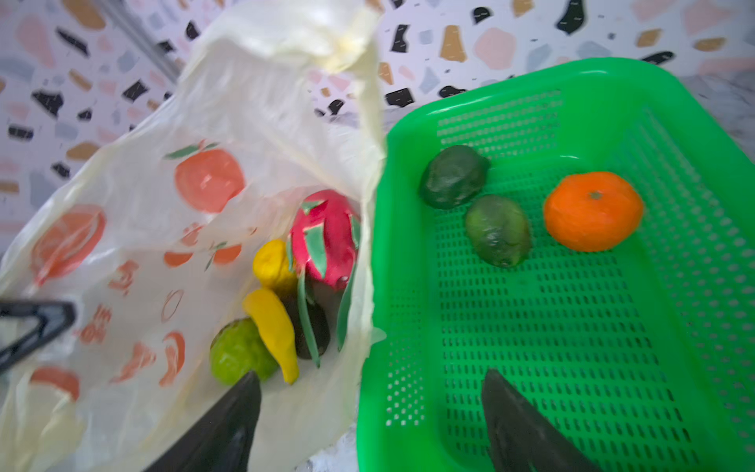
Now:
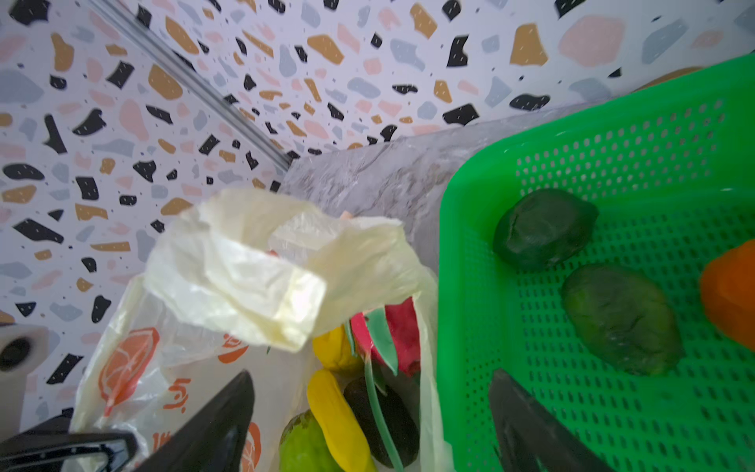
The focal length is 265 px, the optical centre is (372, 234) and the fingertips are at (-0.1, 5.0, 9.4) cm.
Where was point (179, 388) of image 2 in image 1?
[127, 270]
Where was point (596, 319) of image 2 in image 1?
[482, 227]
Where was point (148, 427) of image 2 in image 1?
[91, 298]
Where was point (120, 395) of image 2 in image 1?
[56, 268]
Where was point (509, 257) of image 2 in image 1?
[429, 196]
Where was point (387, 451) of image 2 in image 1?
[307, 345]
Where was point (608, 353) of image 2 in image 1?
[488, 250]
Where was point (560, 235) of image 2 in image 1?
[465, 175]
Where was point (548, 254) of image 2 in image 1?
[456, 192]
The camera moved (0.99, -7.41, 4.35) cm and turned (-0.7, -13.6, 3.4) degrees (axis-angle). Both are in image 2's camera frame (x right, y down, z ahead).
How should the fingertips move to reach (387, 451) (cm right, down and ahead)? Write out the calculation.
In image 1: (307, 345)
Lens distortion: small
Without the rotation = (307, 345) rotated by (0.7, 13.6, -3.4) degrees = (378, 340)
Shift in y = 340 - 451 = -111 px
Pixels from centre = 340 - 234 = 106 px
Depth = (focal length × move down - pixels from centre × move ahead) / shift = (265 × (-7.41) - 106 × 4.35) / (-111) = (-1963.65 - 461.1) / (-111) = -2424.75 / (-111) = 21.8 cm
Right of the camera ≈ 1.2 cm
Down from the camera ≈ 16.8 cm
From the fingertips = (right, down, depth) - fingertips = (1.2, 16.8, 21.8) - (-0.1, 5.0, 9.4) = (1.3, 11.8, 12.4) cm
If I closed now, would that point be between the fingertips? no
